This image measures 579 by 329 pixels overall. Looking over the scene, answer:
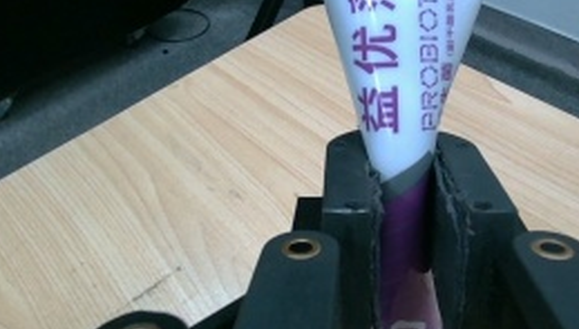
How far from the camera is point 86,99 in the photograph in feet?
4.746

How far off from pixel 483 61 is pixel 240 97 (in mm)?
1119

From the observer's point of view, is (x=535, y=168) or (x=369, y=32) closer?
(x=369, y=32)

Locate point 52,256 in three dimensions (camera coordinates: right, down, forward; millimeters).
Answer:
(-137, 53, 308)

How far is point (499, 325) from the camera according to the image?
2.93 inches

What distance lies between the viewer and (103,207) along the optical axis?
32.9cm

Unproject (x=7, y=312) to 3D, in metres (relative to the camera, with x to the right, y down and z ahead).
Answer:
(-0.150, 0.079, 0.287)

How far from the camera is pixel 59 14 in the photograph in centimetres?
132.1

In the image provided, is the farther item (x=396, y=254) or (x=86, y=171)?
(x=86, y=171)

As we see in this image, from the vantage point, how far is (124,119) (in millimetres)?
385

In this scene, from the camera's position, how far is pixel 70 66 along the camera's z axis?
1.425 m

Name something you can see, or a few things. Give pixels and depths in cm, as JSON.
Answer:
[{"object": "white-and-purple tube", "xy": [407, 16], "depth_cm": 7.4}]

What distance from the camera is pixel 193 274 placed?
0.285 m

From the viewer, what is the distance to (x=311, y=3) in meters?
1.352

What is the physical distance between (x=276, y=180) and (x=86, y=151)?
143 mm

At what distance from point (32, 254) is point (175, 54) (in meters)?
1.306

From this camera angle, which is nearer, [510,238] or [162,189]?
[510,238]
